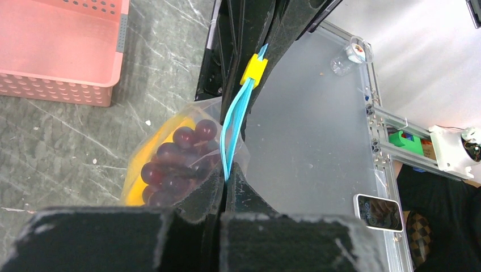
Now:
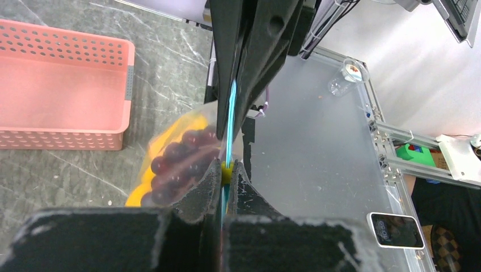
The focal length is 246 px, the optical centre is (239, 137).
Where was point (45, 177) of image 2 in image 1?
[24, 128]
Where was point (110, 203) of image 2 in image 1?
[95, 161]
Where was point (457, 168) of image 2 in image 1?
[444, 159]
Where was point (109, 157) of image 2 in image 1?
[96, 113]
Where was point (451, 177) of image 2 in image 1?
[437, 167]
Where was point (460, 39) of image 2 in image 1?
[478, 25]
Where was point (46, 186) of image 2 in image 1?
[24, 137]
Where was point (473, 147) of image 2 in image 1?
[463, 140]
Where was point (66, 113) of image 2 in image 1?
[49, 60]
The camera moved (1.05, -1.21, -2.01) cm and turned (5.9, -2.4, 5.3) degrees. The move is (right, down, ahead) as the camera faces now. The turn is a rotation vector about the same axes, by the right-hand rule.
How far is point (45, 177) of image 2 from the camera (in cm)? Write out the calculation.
Match in image 1: (24, 128)
Lens distortion: small
Corrected for the turn = (24, 128) rotated by (-5.9, 2.4, -5.3) degrees = (42, 172)
Shift in y = 172 - 177 = -5 px, too small to triangulate
Depth ≈ 38.8 cm
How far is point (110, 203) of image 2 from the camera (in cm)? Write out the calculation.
Match in image 1: (95, 161)
Lens distortion: small
Corrected for the turn = (95, 161) rotated by (-5.9, 2.4, -5.3) degrees = (110, 199)
Shift in y = 199 - 203 = -4 px, too small to triangulate
Depth ≈ 40.3 cm
